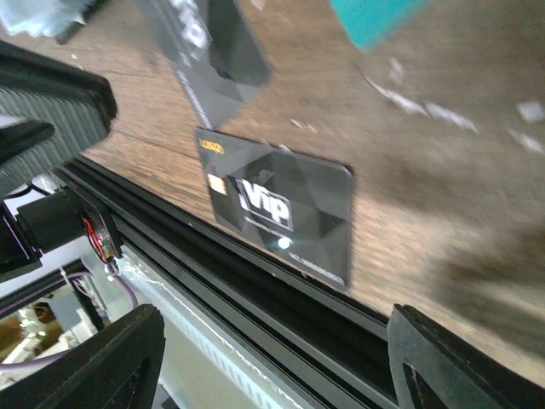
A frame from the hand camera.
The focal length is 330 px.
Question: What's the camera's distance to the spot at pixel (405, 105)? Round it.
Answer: Roughly 8 centimeters from the viewpoint.

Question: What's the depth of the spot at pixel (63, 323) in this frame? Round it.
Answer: I'd estimate 130 centimeters.

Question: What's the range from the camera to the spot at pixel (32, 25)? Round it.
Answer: Approximately 18 centimeters.

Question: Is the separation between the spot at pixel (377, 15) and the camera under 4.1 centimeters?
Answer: No

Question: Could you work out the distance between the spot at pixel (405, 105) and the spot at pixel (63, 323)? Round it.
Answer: My estimate is 156 centimeters.

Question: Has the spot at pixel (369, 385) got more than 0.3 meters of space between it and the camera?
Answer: No

